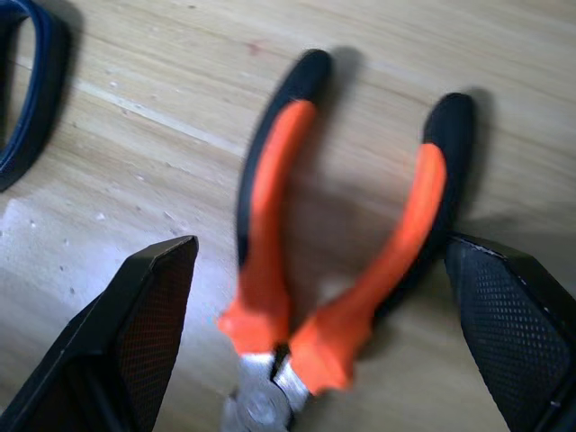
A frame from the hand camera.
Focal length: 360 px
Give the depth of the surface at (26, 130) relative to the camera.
5.2 inches.
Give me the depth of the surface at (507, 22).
4.0 inches.
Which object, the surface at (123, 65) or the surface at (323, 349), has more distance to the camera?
The surface at (123, 65).
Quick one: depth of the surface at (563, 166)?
3.9 inches.
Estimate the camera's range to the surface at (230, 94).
4.7 inches.
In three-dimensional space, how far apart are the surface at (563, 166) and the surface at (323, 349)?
3.3 inches.
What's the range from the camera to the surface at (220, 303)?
4.8 inches.
